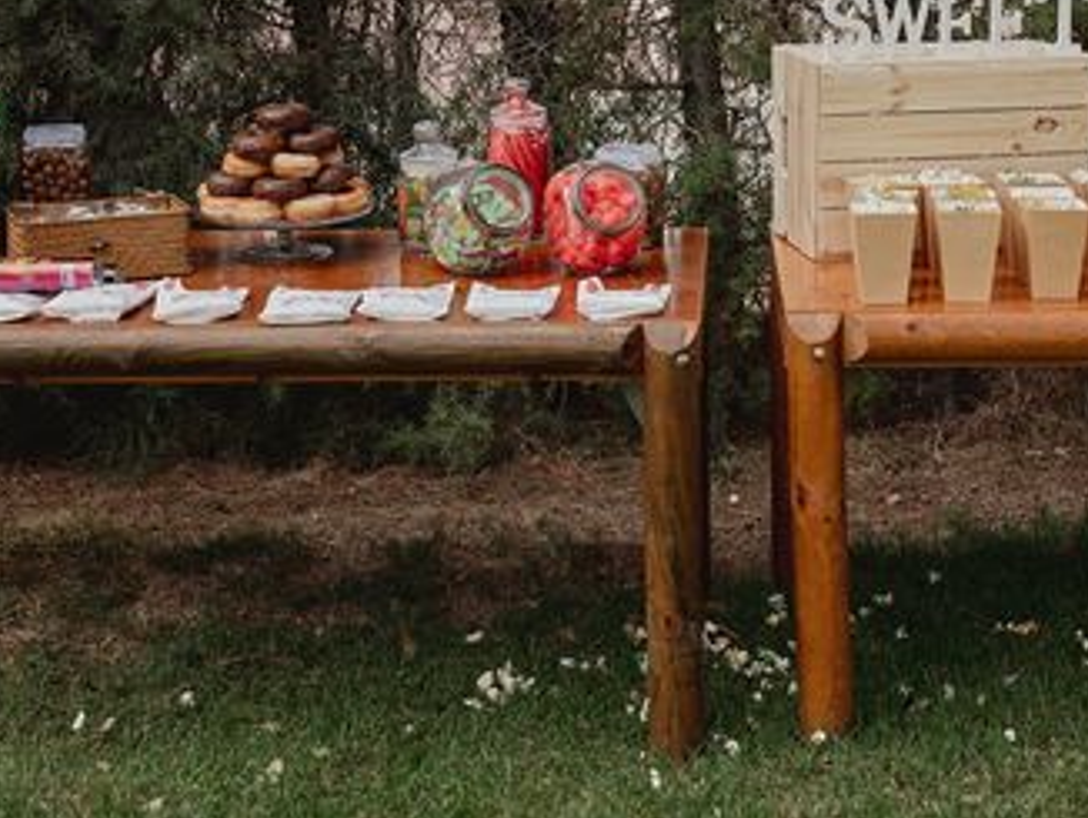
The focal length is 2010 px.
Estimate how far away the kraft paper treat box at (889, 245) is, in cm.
325.8
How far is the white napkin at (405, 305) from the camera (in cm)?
330.6
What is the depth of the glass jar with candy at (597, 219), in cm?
356.6
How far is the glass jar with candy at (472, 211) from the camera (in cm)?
357.0
